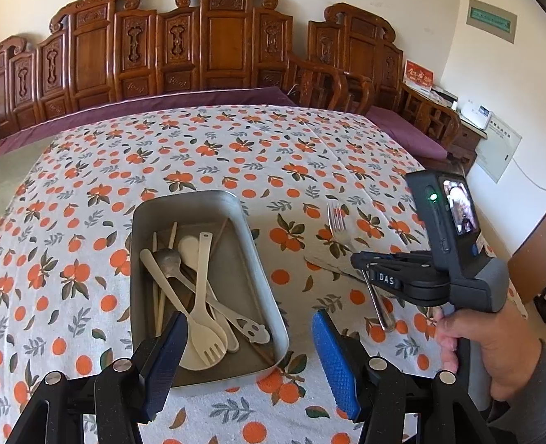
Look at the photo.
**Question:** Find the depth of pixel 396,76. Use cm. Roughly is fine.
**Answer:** 137

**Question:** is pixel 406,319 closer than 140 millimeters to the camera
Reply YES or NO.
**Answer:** NO

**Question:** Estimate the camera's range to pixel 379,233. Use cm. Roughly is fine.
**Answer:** 37

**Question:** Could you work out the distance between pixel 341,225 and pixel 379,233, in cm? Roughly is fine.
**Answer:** 7

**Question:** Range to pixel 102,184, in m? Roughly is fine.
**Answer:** 0.36

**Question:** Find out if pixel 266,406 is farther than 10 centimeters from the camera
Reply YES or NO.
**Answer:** YES

